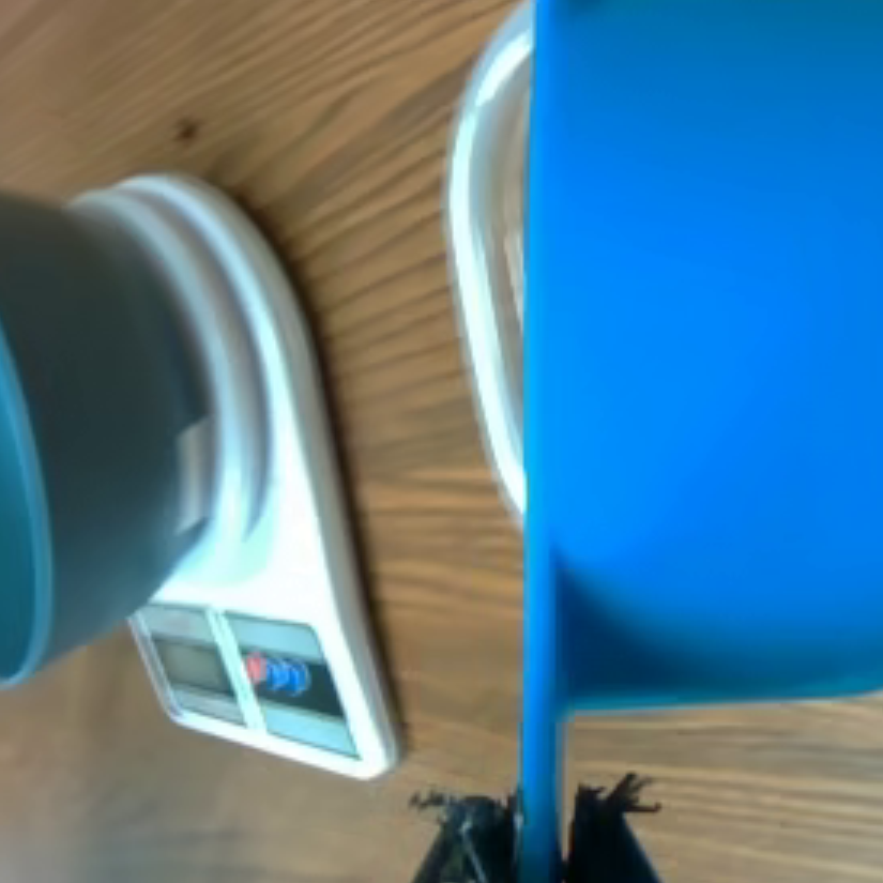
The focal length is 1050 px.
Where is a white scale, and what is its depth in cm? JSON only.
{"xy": [248, 627], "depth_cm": 38.9}
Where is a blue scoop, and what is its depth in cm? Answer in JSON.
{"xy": [791, 232], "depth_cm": 9.3}
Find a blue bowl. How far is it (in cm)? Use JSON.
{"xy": [14, 380], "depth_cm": 27.2}
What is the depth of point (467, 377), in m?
0.310
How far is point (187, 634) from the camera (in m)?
0.425
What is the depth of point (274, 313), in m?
0.336
